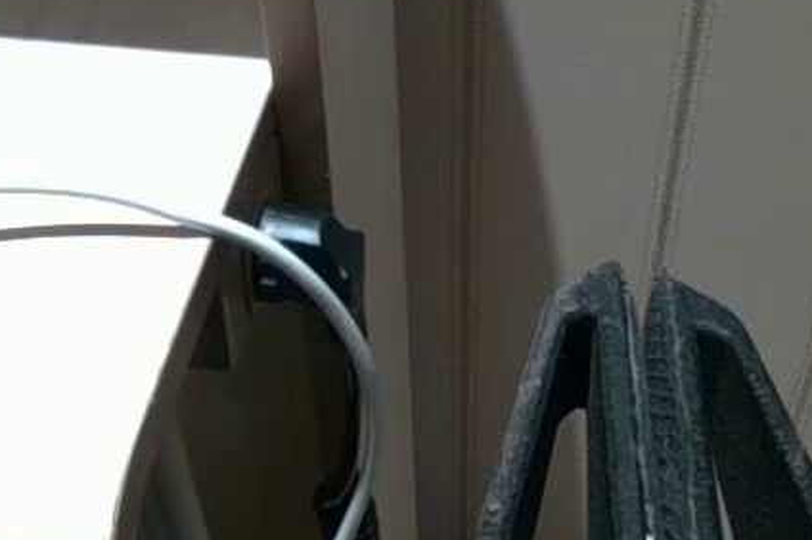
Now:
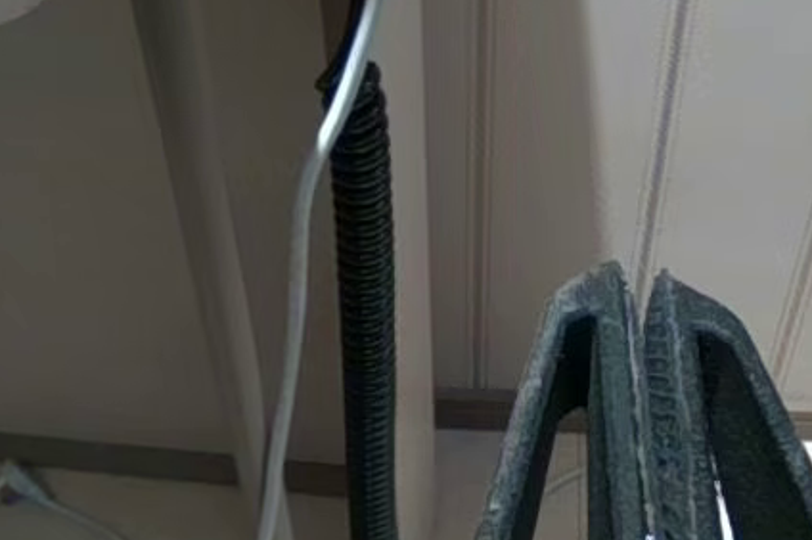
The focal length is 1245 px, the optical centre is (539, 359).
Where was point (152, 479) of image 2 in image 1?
out of view
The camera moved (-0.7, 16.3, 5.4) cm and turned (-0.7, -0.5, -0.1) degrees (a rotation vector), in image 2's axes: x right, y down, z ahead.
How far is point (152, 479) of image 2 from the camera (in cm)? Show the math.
Same point in image 1: out of view, so can't triangulate
Depth by eye ≈ 103.9 cm
